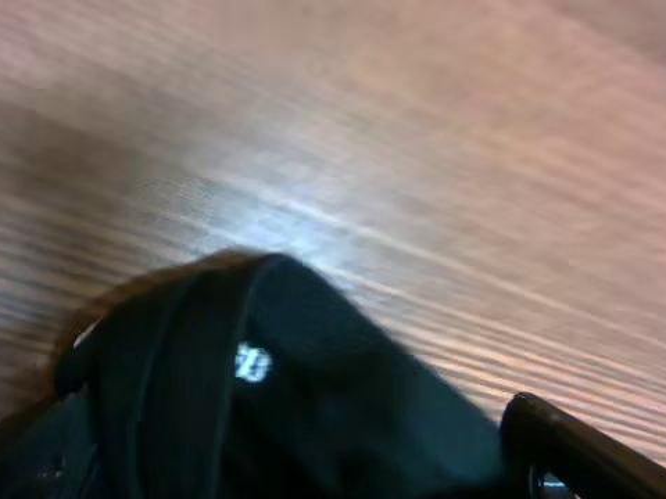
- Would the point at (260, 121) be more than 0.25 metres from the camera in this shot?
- Nope.
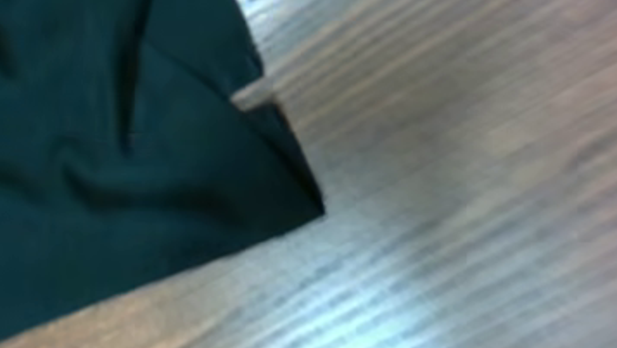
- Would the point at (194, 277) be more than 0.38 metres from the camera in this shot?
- Nope.
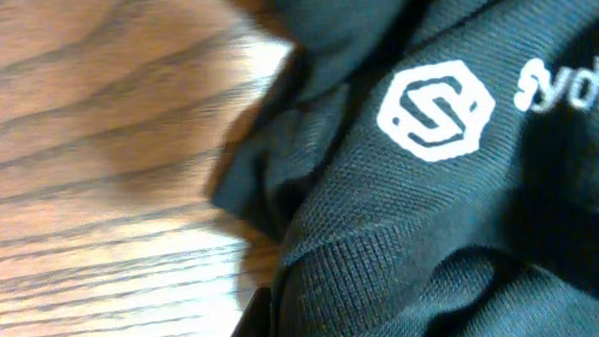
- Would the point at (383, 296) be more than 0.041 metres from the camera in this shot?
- Yep.
